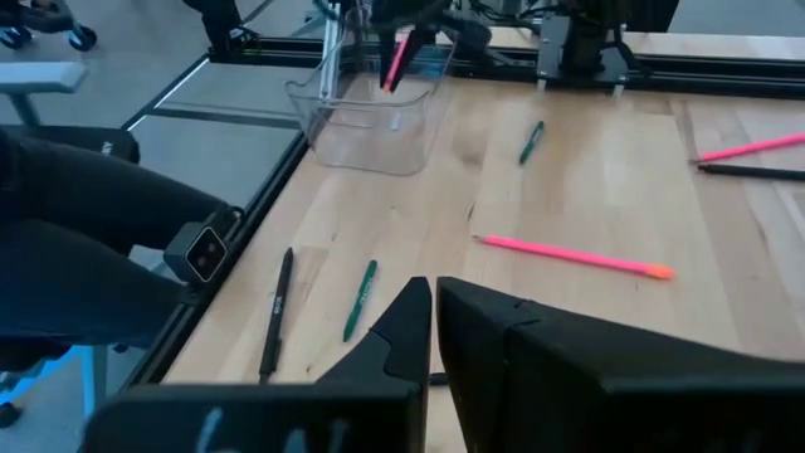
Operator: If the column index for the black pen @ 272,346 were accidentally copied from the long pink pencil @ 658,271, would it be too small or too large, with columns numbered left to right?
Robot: too large
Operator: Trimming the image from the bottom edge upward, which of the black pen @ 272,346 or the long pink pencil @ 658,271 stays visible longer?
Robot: the long pink pencil
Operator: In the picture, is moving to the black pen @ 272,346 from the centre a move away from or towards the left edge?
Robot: towards
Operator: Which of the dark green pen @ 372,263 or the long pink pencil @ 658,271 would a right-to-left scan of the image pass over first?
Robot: the long pink pencil
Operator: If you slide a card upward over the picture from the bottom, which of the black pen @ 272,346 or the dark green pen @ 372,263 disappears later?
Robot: the dark green pen
